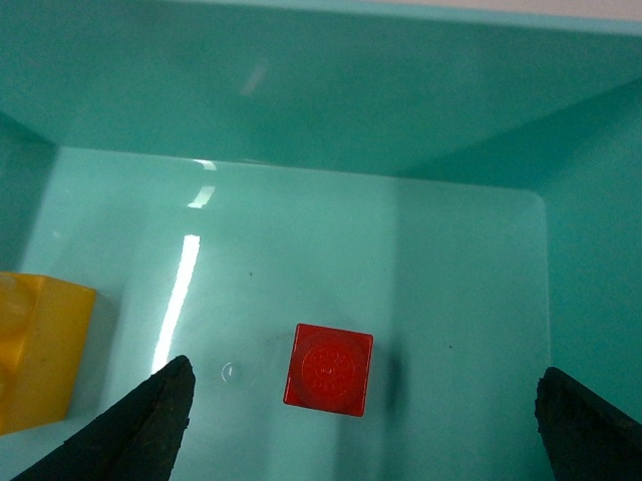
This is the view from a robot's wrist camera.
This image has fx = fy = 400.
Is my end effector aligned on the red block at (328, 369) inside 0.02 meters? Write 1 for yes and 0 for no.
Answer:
0
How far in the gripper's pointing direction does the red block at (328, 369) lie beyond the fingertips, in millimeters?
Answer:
23 millimeters
